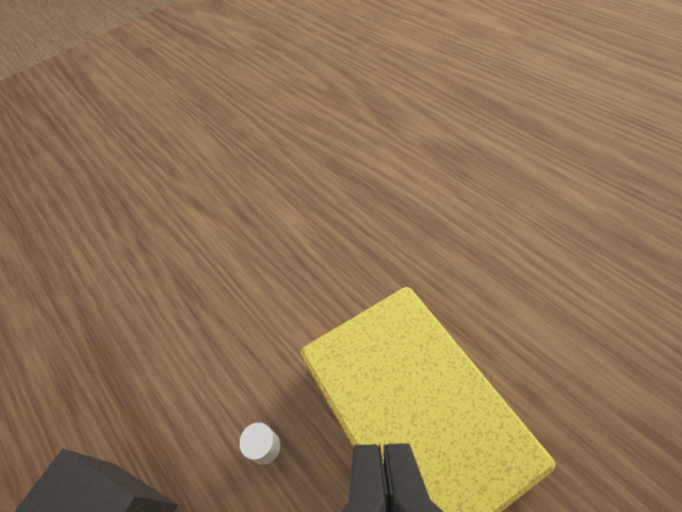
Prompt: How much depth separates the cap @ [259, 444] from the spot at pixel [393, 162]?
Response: About 13.2cm further away.

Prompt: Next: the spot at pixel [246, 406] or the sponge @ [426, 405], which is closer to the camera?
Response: That would be the sponge @ [426, 405].

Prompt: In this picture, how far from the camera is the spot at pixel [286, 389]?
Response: 24.7cm from the camera.

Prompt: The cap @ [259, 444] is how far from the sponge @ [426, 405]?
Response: I'd say 8.7cm.

